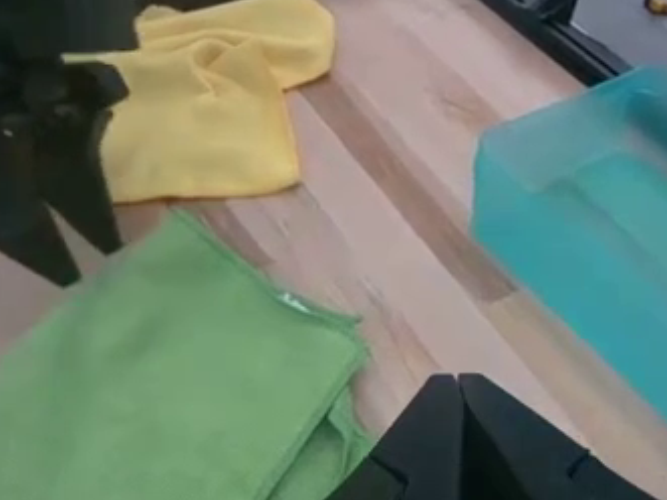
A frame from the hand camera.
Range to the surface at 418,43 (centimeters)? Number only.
57.1
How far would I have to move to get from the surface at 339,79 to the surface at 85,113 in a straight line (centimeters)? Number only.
21.8
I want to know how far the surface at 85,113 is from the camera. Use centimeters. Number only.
37.0
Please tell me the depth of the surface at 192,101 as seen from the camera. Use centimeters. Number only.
48.0
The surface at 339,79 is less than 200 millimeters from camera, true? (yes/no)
No.
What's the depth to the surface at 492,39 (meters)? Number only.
0.582
